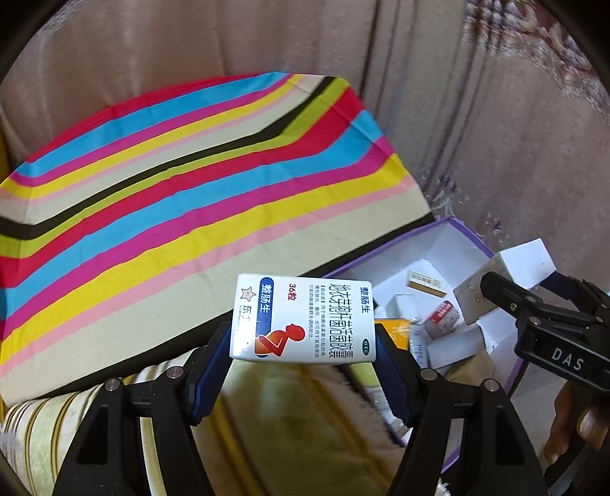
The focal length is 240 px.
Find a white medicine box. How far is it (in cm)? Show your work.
Position in the image: (303, 319)
Opposite edges: (302, 363), (307, 277)
Span in the image = √((307 - 302)² + (363 - 277)²) = 86 px
Real span ≈ 3.9 cm
Distance = focal length × real span / span in the image = 240 × 3.9 / 86 = 10.9 cm
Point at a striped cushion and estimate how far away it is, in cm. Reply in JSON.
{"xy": [305, 416], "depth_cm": 12.0}
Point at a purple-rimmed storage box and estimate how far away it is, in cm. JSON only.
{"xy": [454, 239], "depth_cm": 34.6}
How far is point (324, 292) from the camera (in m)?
0.108
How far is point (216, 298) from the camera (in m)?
0.223
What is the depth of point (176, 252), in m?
0.255
